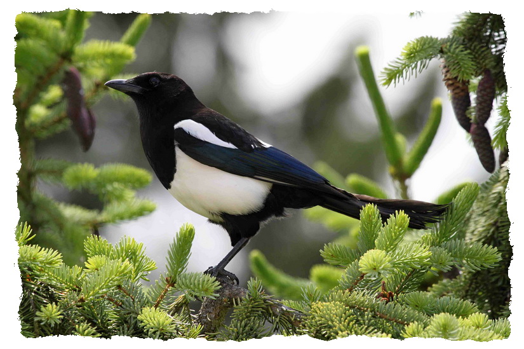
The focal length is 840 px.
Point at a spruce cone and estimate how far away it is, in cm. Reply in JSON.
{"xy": [78, 108], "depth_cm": 101.5}
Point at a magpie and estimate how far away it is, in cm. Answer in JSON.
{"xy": [235, 166], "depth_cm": 95.8}
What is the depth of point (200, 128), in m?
0.980
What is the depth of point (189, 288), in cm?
78.3
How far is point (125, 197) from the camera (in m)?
1.048
